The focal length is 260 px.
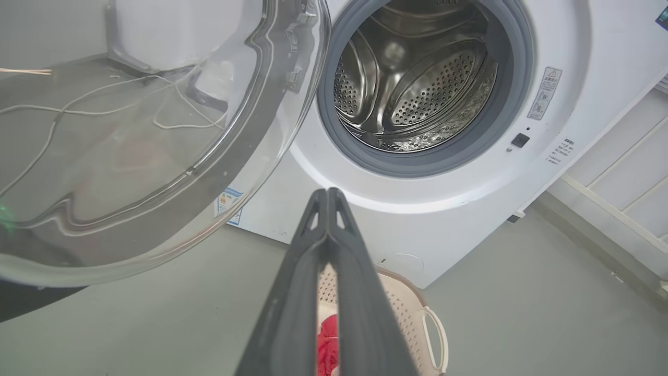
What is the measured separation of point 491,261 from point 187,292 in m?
1.006

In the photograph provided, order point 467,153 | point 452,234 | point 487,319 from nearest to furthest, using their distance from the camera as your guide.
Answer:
point 467,153 < point 452,234 < point 487,319

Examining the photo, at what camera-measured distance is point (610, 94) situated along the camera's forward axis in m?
0.369

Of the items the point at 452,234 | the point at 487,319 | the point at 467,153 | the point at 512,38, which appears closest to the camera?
the point at 512,38

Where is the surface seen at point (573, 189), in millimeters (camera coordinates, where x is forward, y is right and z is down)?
(1517, 1472, 56)

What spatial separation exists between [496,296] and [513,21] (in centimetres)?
82.7

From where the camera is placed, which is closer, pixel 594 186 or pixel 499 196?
pixel 499 196

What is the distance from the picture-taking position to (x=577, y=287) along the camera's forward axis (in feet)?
3.376

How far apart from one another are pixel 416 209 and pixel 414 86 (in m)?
0.419

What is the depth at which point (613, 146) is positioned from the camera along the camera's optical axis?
1.353 m

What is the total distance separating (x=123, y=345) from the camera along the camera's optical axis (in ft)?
1.388

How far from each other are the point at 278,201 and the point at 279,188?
0.137 feet

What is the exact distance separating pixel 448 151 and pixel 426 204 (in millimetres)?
121

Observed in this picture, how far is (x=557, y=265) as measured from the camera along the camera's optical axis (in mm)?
1102

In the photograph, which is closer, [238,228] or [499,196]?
[499,196]

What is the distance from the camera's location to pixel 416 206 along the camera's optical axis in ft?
1.811

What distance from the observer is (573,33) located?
1.127 ft

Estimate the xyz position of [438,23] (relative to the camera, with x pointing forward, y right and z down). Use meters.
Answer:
(0.659, 0.277, -0.409)

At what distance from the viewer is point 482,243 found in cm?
102.4

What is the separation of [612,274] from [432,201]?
4.774 feet

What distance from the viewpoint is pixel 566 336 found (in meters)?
0.801

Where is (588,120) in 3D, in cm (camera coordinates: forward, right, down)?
(39.6, 41.4, -9.6)
